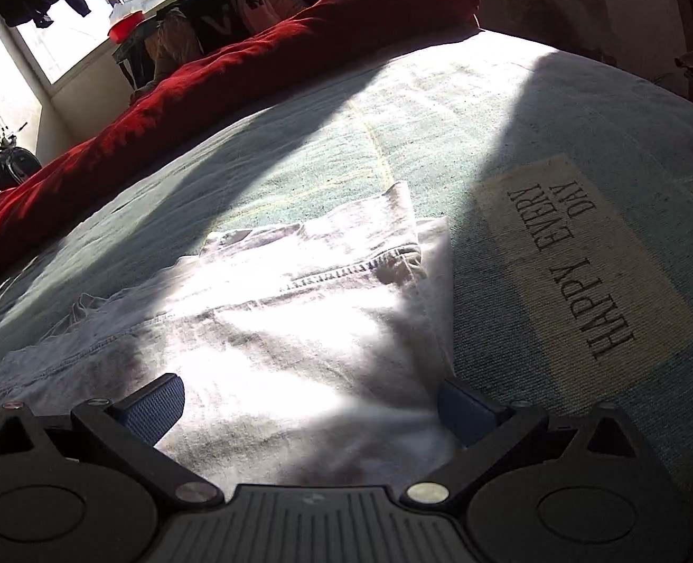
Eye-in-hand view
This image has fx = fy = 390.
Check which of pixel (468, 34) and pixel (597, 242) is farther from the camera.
Pixel (468, 34)
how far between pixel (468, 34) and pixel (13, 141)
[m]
Approximately 2.381m
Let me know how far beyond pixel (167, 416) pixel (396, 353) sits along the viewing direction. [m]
Approximately 0.054m
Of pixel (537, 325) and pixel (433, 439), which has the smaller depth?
Pixel (433, 439)
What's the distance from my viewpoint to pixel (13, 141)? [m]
Approximately 1.571m
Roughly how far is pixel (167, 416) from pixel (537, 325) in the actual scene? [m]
Approximately 0.147m
